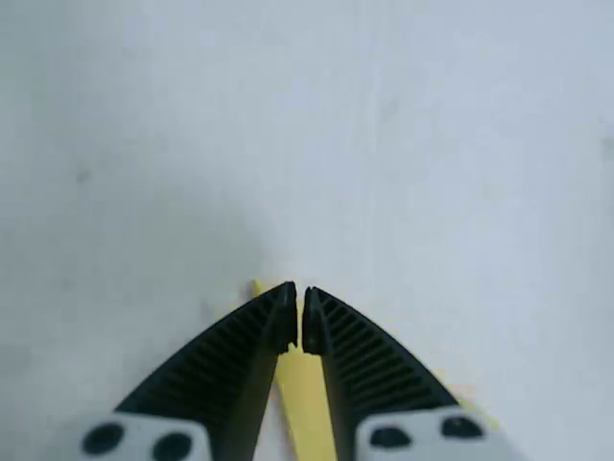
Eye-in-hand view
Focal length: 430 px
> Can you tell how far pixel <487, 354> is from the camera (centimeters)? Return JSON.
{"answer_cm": 19.3}
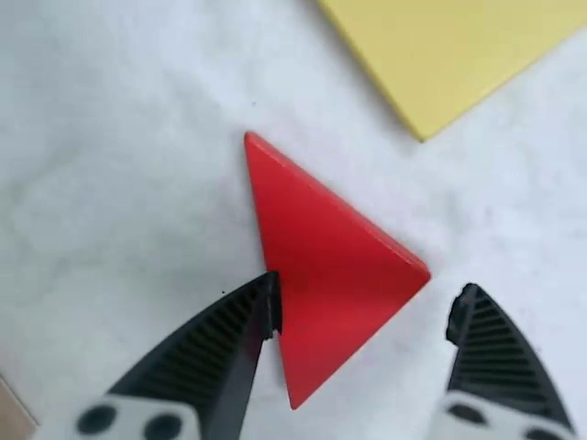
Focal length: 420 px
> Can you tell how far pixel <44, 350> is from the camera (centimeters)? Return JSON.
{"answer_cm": 15.7}
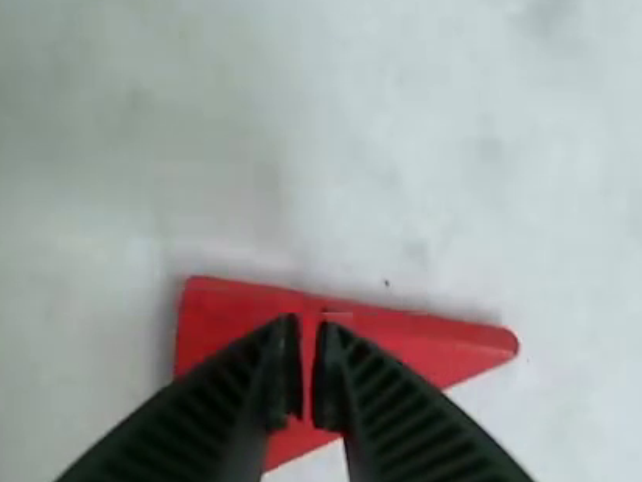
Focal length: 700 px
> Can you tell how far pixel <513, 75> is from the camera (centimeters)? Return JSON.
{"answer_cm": 12.2}
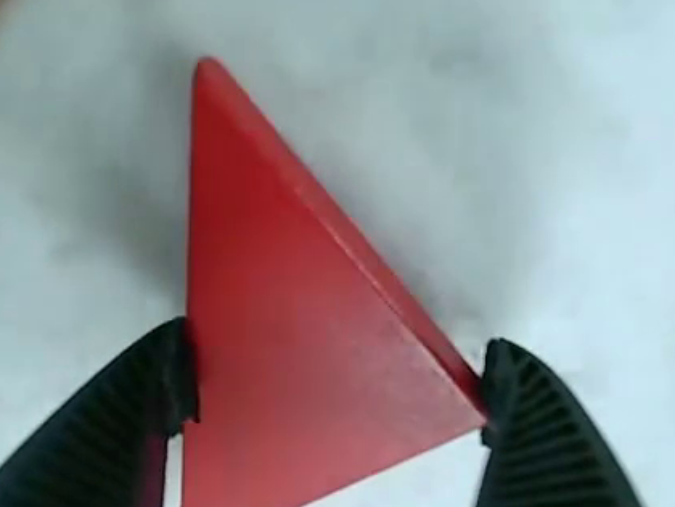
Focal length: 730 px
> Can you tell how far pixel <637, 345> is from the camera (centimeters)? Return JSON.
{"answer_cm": 14.5}
